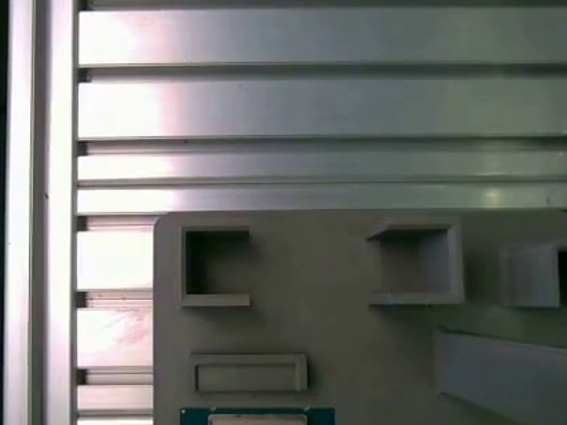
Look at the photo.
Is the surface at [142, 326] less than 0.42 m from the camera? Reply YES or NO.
YES
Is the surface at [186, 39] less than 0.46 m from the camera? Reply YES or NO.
YES
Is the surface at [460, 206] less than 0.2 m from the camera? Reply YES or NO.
NO
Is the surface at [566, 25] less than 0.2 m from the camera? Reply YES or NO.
NO
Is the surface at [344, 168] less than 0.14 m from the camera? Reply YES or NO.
NO
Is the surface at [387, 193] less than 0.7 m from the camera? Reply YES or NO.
YES
